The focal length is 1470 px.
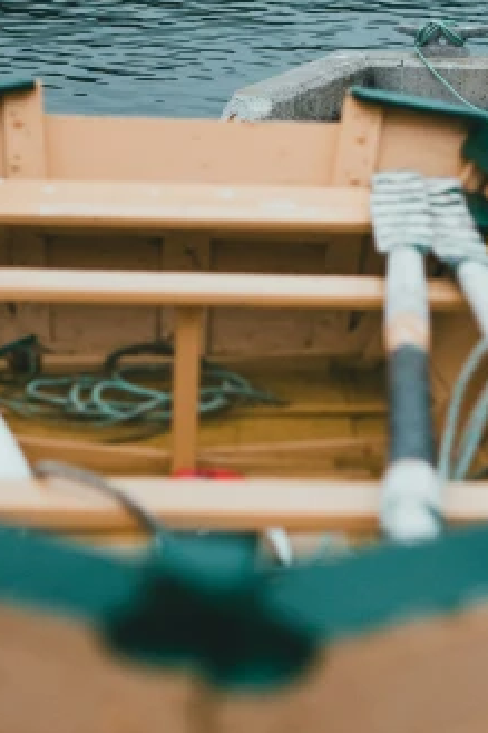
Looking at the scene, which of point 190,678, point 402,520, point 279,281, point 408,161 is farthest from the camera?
point 408,161

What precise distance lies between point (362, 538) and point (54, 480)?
930mm

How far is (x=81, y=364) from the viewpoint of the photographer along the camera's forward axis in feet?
21.1

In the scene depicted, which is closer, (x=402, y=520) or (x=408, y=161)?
(x=402, y=520)

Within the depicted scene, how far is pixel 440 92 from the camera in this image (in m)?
13.3

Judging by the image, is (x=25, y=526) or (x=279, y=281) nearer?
(x=25, y=526)

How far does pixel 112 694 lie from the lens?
238 cm

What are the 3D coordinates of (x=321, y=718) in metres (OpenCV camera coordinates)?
(0.12, 0.55, 2.41)

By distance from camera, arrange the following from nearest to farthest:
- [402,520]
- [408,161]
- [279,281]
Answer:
[402,520] → [279,281] → [408,161]

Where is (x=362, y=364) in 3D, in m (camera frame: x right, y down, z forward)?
(0.51, -0.01, 6.41)

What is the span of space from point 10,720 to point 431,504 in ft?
5.01

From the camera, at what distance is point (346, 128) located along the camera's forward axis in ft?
22.3

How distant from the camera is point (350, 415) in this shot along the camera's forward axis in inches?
240

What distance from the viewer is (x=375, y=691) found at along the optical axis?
245cm

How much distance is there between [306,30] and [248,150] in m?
24.5

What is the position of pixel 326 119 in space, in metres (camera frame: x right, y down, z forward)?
(0.76, -2.25, 13.27)

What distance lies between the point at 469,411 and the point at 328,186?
158cm

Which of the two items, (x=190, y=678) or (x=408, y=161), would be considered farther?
(x=408, y=161)

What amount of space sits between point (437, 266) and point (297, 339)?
81cm

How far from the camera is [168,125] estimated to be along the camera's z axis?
6.74m

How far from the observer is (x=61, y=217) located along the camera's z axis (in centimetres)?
596

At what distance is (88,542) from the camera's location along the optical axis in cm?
403

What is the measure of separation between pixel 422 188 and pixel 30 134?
73.6 inches
